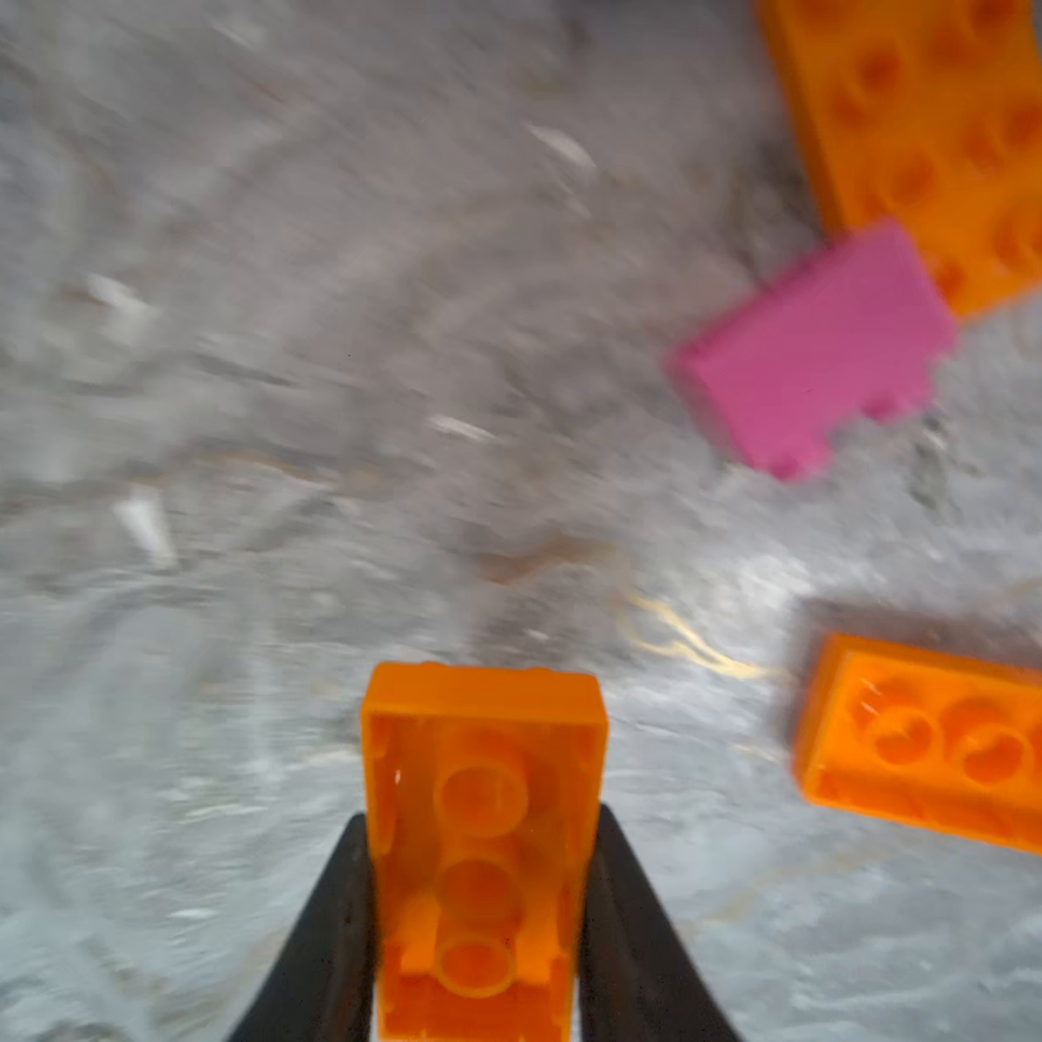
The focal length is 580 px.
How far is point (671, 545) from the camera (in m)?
0.126
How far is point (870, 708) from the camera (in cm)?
11.6
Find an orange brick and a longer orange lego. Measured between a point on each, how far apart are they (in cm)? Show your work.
Orange brick: pixel (924, 114), depth ≈ 9.4 cm
Longer orange lego: pixel (999, 754), depth ≈ 11.4 cm
Gap across the image ≈ 10.9 cm
Depth gap = 11.4 − 9.4 = 2.0 cm
Straight-line distance = √(gap across the image² + depth gap²) = √(10.9² + 2.0²) = 11.1 cm
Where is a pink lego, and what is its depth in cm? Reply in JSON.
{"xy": [831, 345], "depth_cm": 8.6}
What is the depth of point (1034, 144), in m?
0.091
